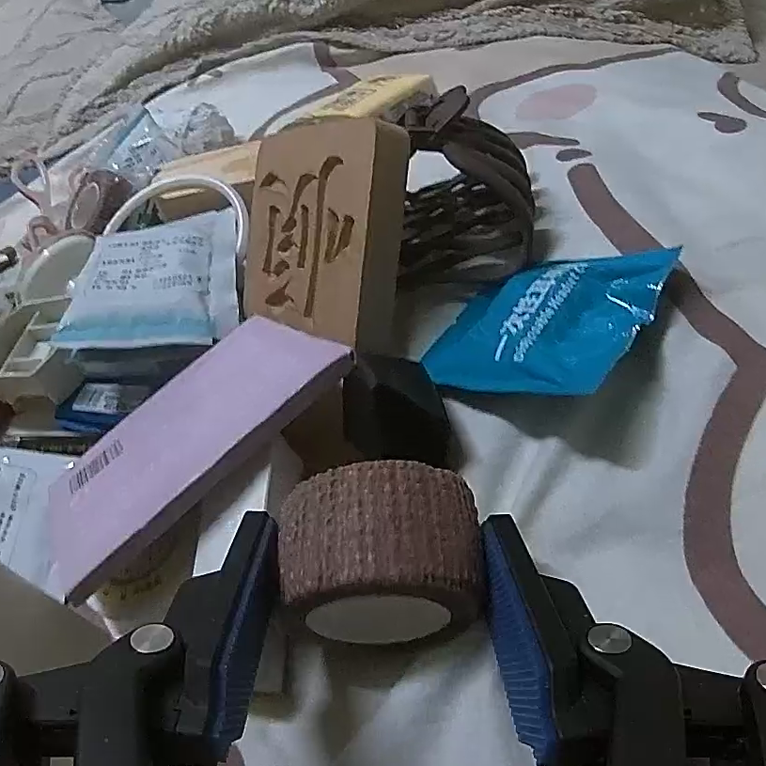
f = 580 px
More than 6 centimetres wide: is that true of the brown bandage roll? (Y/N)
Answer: N.
